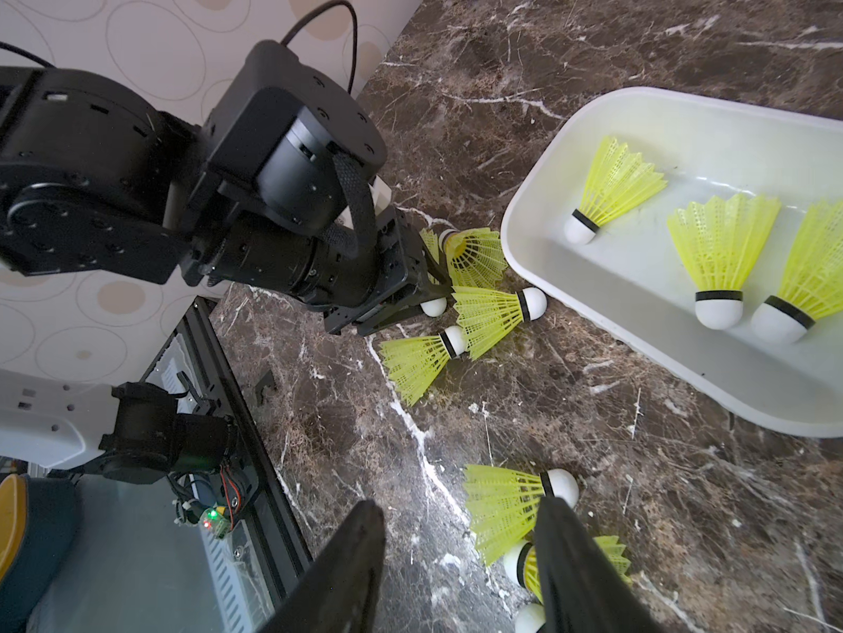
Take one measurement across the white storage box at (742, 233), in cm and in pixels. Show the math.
Real size ~ 17.4 cm
Opposite edges: (714, 399), (765, 108)
Apparent size = sqrt((765 - 714)**2 + (399 - 108)**2) = 295 px
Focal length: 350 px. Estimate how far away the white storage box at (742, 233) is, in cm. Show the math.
Distance from the camera = focal length * real size / apparent size = 350 * 17.4 / 295 = 20.6 cm
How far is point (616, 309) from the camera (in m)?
0.288
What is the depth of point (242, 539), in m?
0.407
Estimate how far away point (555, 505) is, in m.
0.088
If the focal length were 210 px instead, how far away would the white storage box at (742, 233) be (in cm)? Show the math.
Distance from the camera = focal length * real size / apparent size = 210 * 17.4 / 295 = 12.4 cm
